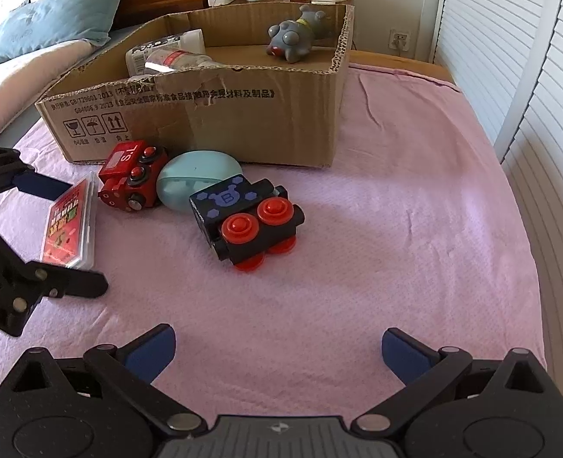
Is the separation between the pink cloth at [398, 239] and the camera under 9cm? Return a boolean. false
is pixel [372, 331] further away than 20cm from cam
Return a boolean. false
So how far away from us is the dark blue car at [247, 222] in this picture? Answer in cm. I'd estimate 16.4cm.
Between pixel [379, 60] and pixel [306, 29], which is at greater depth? Pixel [379, 60] lies farther out.
